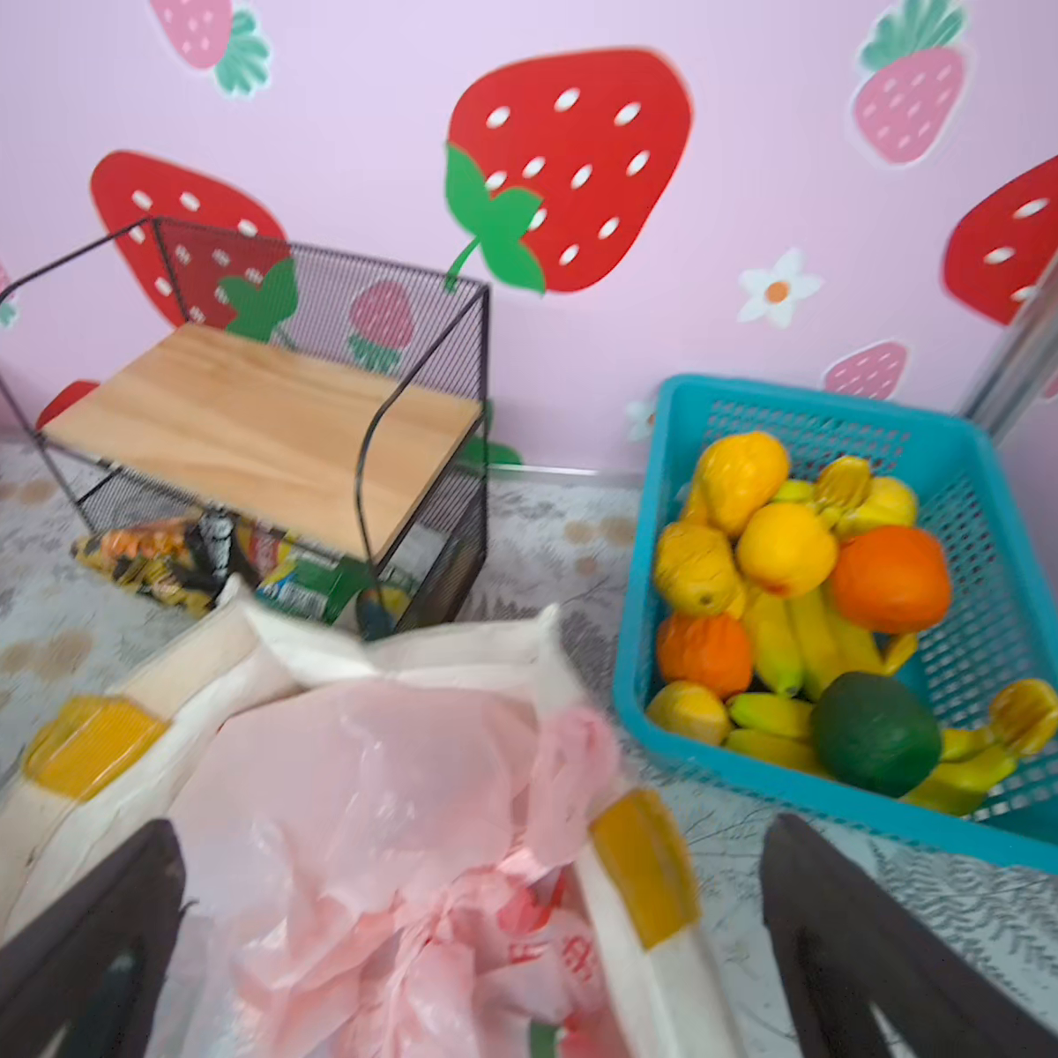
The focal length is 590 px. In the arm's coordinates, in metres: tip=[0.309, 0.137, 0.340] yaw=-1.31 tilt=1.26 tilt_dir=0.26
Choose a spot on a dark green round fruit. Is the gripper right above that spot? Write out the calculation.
Dark green round fruit: pixel (876, 733)
Spot straight below the gripper: (477, 1018)
Offset right in the picture ≈ 0.231 m
Offset up in the picture ≈ 0.124 m
Picture right, in the arm's axes = (cos(yaw), sin(yaw)) = (cos(-1.31), sin(-1.31)) = (0.258, -0.966)
Picture up, in the arm's axes = (-sin(yaw), cos(yaw)) = (0.966, 0.258)
Move = offset right × picture right + offset up × picture up = 0.231 × (0.258, -0.966) + 0.124 × (0.966, 0.258) = (0.179, -0.191) m
New position = tip + move = (0.309, 0.137) + (0.179, -0.191) = (0.488, -0.054) m
Distance to move = √(0.179² + (-0.191)²) = 0.262 m
Lined up (within 0.02 m)? 0.262 ≥ 0.02, so no
